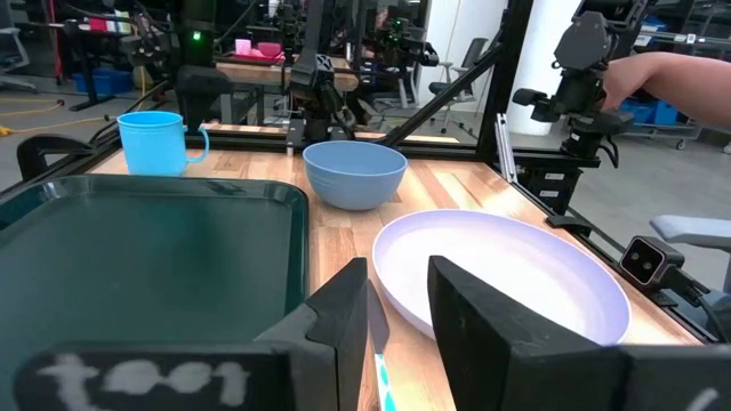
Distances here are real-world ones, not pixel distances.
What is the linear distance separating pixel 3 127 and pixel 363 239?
389.2cm

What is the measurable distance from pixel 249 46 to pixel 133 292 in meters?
1.88

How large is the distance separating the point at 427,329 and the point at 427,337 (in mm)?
27

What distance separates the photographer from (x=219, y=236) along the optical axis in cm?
43.6

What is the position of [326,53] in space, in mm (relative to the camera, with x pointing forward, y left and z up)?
(673, 77, 284)

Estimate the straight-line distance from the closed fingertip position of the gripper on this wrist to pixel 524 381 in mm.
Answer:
55

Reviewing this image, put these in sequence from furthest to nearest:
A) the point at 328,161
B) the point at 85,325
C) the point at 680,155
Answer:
1. the point at 680,155
2. the point at 328,161
3. the point at 85,325

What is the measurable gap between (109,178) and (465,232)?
490 mm

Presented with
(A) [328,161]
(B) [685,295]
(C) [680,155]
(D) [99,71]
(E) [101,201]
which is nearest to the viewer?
(B) [685,295]

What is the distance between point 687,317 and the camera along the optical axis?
1.254ft

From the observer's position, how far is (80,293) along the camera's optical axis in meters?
0.33

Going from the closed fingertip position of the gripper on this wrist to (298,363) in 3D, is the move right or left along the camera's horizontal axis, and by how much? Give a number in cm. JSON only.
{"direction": "left", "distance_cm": 1.7}

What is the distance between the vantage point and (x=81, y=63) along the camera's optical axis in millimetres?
3540

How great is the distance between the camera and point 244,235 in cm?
44.5

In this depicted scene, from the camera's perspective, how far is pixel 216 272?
14.88 inches

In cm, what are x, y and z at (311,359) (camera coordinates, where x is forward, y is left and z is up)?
(3.8, 0.6, -1.5)

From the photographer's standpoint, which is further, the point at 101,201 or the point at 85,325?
the point at 101,201

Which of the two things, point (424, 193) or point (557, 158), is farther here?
point (557, 158)

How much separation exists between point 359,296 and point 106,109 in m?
4.46

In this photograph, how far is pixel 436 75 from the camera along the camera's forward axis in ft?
12.66

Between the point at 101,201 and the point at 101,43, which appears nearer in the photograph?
the point at 101,201

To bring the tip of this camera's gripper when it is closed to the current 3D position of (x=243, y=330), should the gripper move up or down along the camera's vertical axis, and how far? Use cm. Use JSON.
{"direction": "down", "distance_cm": 8.4}

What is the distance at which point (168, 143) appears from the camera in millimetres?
541

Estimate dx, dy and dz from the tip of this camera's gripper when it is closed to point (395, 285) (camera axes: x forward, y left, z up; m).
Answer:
(0.266, -0.018, -0.059)

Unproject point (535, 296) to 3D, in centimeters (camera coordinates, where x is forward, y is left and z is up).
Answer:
(40.3, -18.2, -9.6)

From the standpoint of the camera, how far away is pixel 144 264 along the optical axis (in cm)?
37.4

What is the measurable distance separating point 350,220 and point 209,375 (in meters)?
0.48
